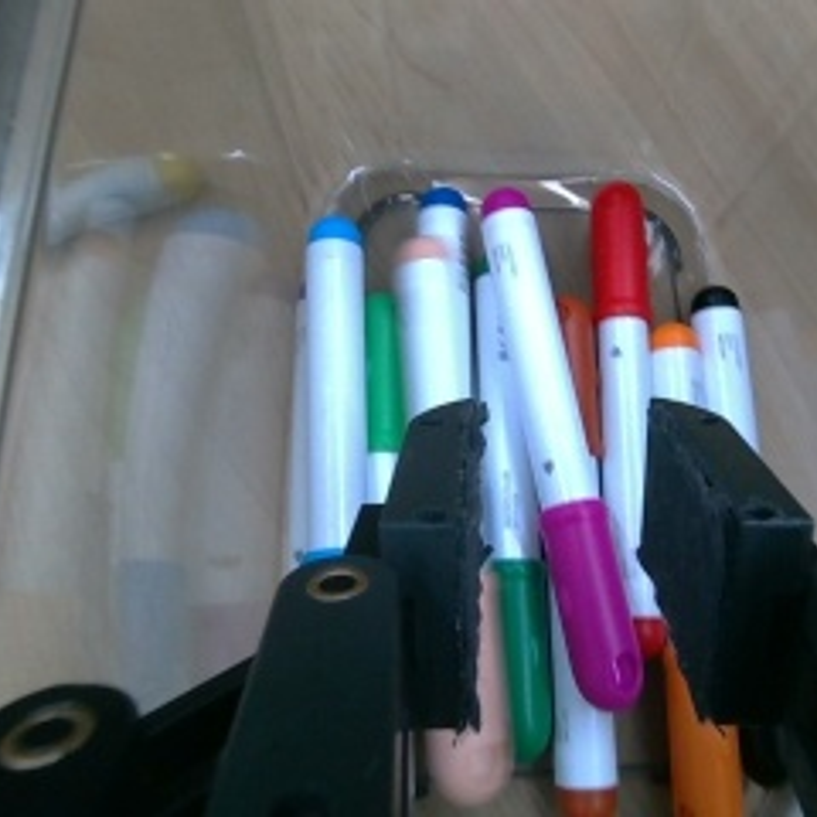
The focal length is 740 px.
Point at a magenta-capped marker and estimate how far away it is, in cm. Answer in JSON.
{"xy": [607, 658], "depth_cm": 16.8}
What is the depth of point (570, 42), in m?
0.258
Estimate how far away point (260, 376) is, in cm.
20.9
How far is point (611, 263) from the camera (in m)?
0.213
